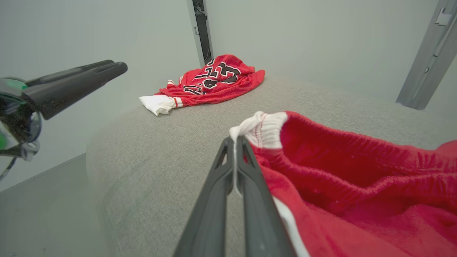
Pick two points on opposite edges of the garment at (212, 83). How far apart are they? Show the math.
Physical size ≈ 24.4 cm
Edges: (153, 112), (248, 66)
Apparent size = √((248 − 153)² + (112 − 66)²) = 106 px
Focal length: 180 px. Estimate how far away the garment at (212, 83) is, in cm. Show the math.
Distance from the camera = focal length × physical size / apparent size = 180 × 24.4 / 106 = 41.4 cm
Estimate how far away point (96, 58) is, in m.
0.640
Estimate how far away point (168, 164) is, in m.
0.260
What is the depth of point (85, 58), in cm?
62.4
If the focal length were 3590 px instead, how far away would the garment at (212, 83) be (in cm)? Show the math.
Distance from the camera = focal length × physical size / apparent size = 3590 × 24.4 / 106 = 826.4 cm
